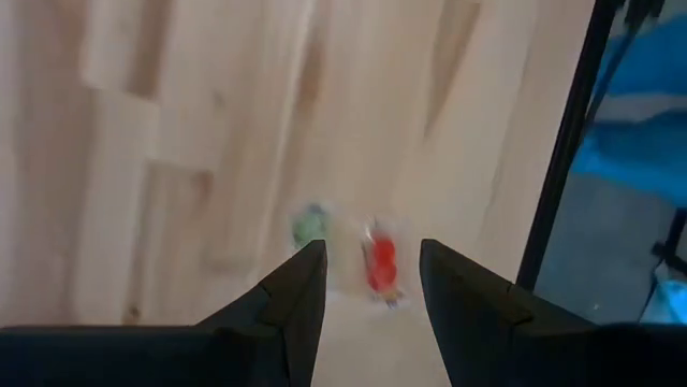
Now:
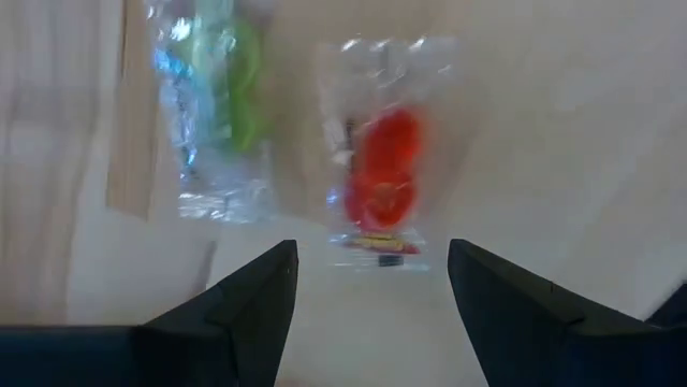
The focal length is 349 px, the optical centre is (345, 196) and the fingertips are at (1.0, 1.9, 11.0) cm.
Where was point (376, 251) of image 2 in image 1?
[382, 297]
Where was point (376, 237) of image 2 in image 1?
[382, 292]
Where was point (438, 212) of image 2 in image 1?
[409, 279]
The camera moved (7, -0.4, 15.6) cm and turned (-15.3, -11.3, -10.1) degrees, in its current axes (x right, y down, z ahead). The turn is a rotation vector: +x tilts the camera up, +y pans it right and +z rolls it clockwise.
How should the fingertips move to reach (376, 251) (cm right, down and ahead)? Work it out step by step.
Same point in image 1: (382, 297)
Lens distortion: small
Corrected for the turn = (382, 297) rotated by (15.3, 11.3, 10.1) degrees = (441, 214)
Parallax in x = 441 - 376 = 65 px
Pixels from centre = 441 - 345 = 96 px
Depth = (focal length × move right - pixels from centre × move ahead) / parallax = (349 × 7 - 96 × 15.6) / 65 = (2443 - 1497.6) / 65 = 945.4 / 65 = 14.5 cm
Right of the camera = (x - centre x) × depth / focal length = (376 - 345) × 14.5 / 349 = 1.3 cm
Down from the camera = (y - centre y) × depth / focal length = (251 - 196) × 14.5 / 349 = 2.3 cm
From the fingertips = (right, down, depth) - fingertips = (1.3, 2.3, 14.5) - (1.0, 1.9, 11.0) = (0.3, 0.4, 3.5) cm
Would the fingertips close on that exact spot? no
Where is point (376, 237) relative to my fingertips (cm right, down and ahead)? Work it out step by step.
Same point in image 1: (382, 292)
Lens distortion: small
Corrected for the turn = (382, 292) rotated by (15.3, 11.3, 10.1) degrees = (442, 209)
Parallax in x = 442 - 376 = 66 px
Pixels from centre = 442 - 345 = 97 px
Depth = (focal length × move right - pixels from centre × move ahead) / parallax = (349 × 7 - 97 × 15.6) / 66 = (2443 - 1513.2) / 66 = 929.8 / 66 = 14.1 cm
Right of the camera = (x - centre x) × depth / focal length = (376 - 345) × 14.1 / 349 = 1.3 cm
Down from the camera = (y - centre y) × depth / focal length = (237 - 196) × 14.1 / 349 = 1.7 cm
From the fingertips = (right, down, depth) - fingertips = (1.3, 1.7, 14.1) - (1.0, 1.9, 11.0) = (0.3, -0.2, 3.1) cm
Would the fingertips close on that exact spot? no
